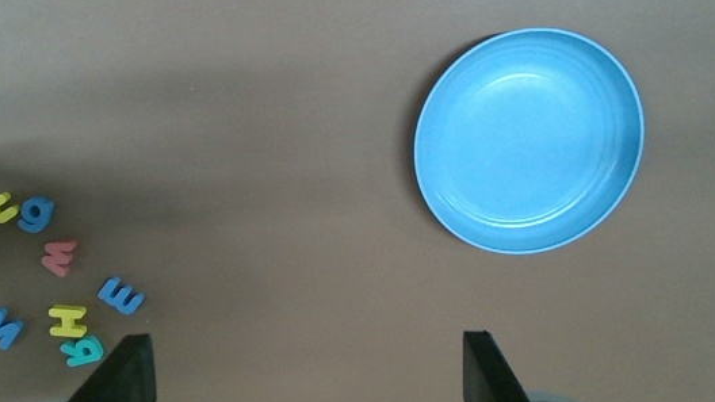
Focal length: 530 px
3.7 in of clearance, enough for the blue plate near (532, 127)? no
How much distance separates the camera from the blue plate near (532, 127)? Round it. 0.46 m
